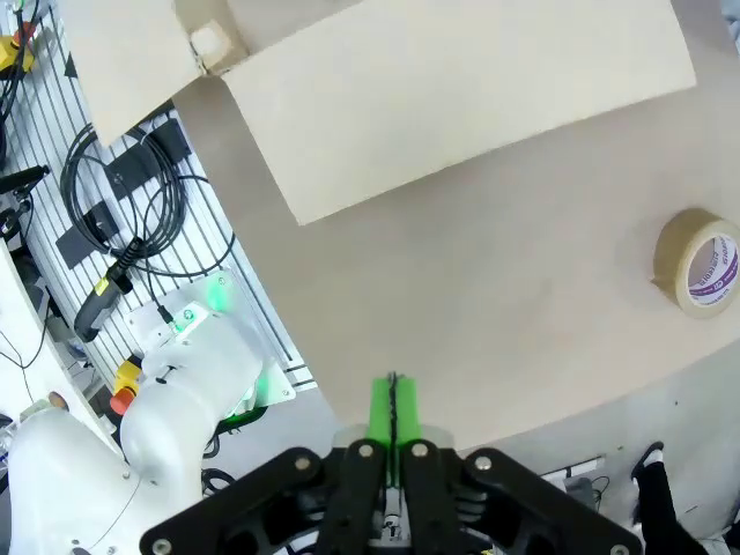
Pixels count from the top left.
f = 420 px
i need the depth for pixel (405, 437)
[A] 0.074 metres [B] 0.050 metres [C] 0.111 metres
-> [C] 0.111 metres
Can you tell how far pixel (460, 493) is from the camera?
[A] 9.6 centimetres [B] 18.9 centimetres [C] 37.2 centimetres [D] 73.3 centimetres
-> [A] 9.6 centimetres
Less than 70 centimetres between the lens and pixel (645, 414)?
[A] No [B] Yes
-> [A] No
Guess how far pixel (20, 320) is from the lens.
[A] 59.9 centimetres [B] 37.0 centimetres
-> [A] 59.9 centimetres
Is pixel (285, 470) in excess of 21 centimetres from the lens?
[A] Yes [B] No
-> [B] No
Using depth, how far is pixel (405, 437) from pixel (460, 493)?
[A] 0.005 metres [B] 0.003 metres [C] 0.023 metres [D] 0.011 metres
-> [C] 0.023 metres
